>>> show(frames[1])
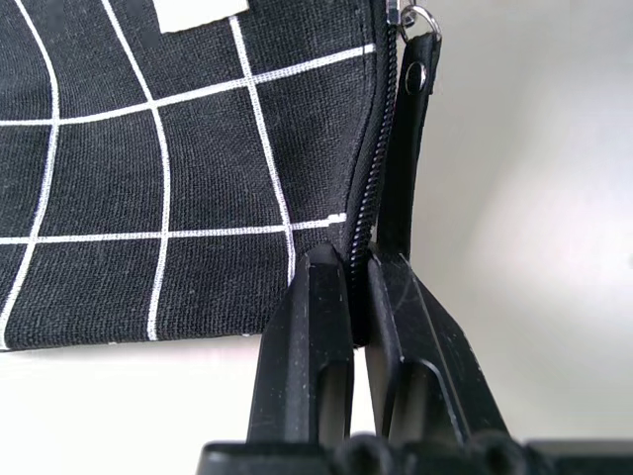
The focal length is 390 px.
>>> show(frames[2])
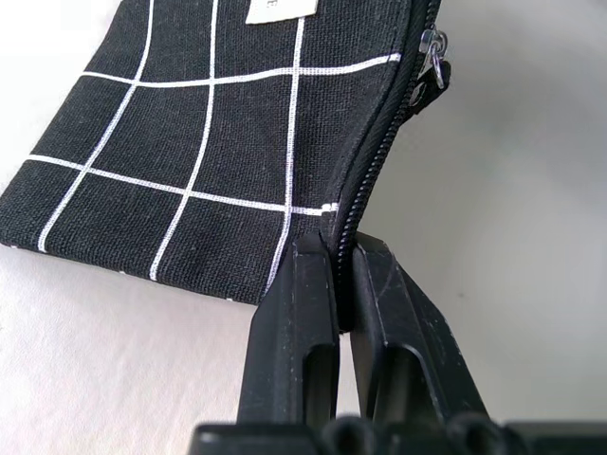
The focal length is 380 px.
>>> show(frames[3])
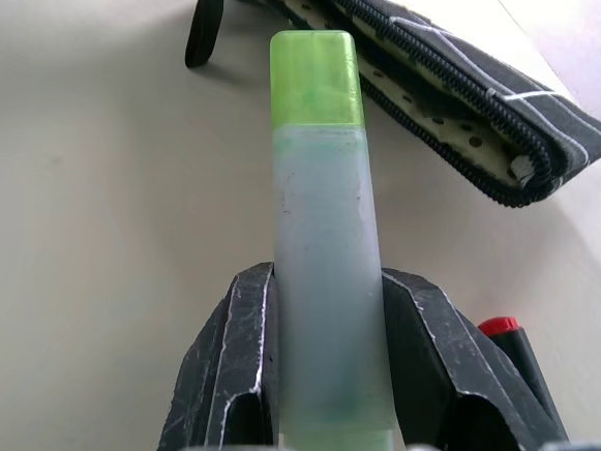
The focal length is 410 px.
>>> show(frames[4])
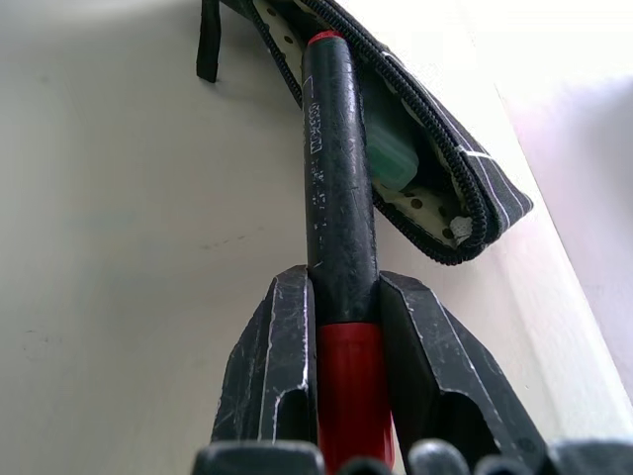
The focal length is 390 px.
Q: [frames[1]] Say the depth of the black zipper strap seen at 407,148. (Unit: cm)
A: Maybe 8.8cm.
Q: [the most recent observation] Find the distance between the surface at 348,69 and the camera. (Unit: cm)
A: About 11.6cm from the camera.
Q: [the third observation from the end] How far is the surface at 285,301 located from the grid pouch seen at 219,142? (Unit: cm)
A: 8.4cm
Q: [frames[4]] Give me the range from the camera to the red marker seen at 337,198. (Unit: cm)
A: It's about 9.7cm away.
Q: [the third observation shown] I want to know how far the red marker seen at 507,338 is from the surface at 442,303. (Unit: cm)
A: Estimated: 7.2cm.
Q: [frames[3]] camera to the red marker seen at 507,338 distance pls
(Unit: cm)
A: It's about 12.7cm away.
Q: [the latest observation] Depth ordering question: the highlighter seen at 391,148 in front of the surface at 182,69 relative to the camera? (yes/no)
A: Yes
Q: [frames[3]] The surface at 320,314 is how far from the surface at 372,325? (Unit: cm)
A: It's about 1.1cm.
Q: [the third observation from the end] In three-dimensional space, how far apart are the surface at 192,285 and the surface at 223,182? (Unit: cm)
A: It's about 3.6cm.
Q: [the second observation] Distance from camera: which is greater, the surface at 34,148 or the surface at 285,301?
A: The surface at 34,148 is the more distant one.
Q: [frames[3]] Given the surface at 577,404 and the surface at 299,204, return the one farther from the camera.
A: The surface at 577,404 is further away.
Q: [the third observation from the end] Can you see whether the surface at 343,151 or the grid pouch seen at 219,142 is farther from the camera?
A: The grid pouch seen at 219,142.
